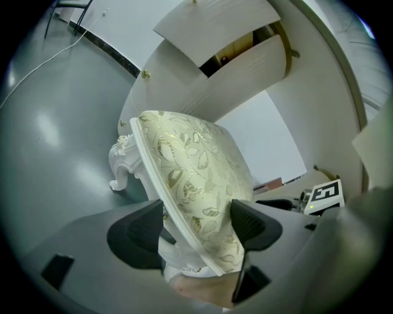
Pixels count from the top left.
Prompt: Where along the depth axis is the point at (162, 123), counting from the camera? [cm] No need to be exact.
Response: About 9 centimeters

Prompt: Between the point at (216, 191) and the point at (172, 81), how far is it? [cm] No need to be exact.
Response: About 26 centimeters

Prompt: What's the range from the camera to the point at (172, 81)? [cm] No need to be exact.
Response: About 19 centimeters

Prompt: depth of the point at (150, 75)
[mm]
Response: About 202 millimeters

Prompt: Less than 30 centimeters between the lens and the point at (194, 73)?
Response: Yes

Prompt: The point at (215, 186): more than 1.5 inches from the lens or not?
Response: Yes

